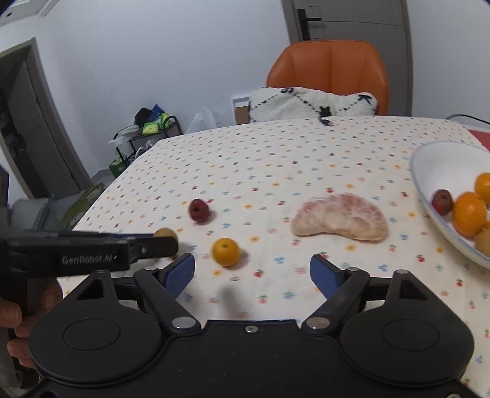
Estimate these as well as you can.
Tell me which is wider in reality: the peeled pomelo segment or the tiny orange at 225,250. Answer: peeled pomelo segment
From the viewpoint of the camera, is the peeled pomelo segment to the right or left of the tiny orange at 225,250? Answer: right
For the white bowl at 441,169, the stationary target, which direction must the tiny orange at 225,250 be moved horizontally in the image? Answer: right
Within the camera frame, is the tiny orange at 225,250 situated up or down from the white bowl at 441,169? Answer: down
